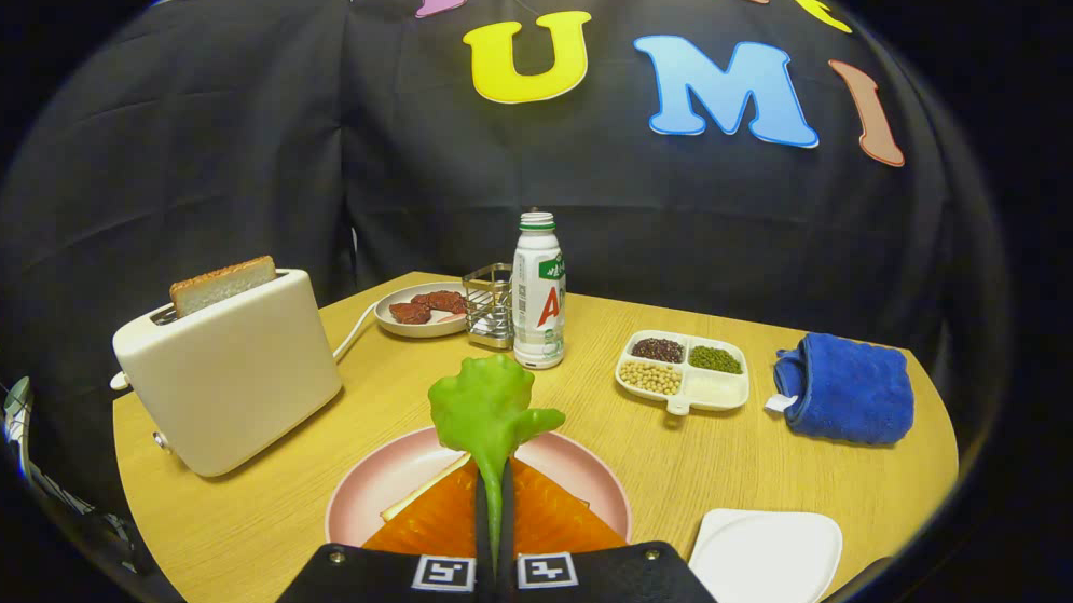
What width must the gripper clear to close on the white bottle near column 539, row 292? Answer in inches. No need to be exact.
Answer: 2
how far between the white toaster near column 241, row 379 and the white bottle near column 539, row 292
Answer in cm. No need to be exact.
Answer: 32
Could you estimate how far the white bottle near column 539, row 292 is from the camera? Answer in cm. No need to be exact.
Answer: 38
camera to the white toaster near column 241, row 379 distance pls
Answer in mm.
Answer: 243
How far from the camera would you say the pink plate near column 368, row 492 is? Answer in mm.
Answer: 223
